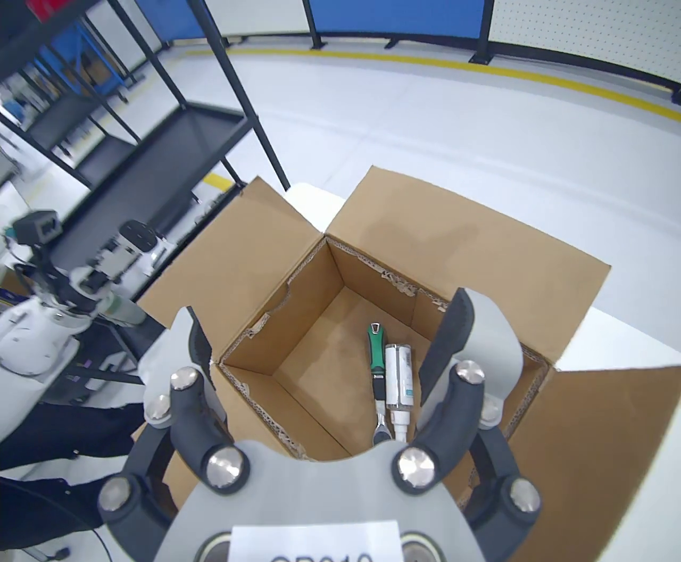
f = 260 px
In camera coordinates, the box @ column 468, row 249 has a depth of 0.29 m.
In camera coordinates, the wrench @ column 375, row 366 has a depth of 0.40 m.
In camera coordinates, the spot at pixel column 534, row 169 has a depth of 1.22 m.
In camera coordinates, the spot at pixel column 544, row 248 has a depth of 0.26 m.
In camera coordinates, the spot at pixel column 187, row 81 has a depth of 2.61 m.
